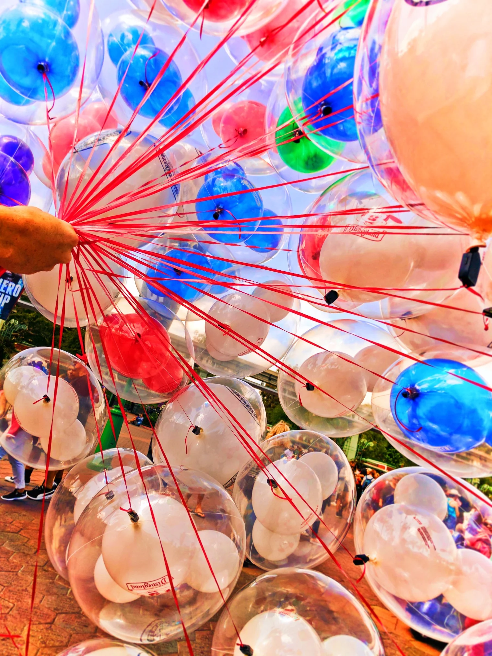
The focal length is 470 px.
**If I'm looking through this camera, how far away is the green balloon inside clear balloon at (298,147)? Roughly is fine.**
around 159 cm

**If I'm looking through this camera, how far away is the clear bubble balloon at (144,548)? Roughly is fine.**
around 109 cm

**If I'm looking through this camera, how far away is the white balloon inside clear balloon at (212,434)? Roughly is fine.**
around 150 cm

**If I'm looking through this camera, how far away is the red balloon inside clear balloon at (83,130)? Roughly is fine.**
around 162 cm

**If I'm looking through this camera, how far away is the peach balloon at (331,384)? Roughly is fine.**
around 161 cm

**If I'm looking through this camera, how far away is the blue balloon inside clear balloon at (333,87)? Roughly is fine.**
around 119 cm

